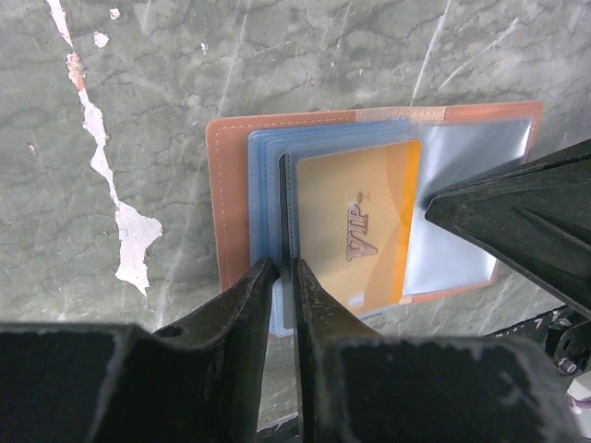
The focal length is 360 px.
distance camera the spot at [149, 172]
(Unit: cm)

Looks like 12.8 centimeters.

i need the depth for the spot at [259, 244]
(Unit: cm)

About 14.5 centimeters.

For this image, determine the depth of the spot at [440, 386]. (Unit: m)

It's roughly 0.031 meters from the lens.

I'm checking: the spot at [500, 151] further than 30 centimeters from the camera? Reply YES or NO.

NO.

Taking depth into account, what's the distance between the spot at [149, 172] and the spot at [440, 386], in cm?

12.1 centimeters

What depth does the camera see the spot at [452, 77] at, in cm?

I'd say 15.7 centimeters.

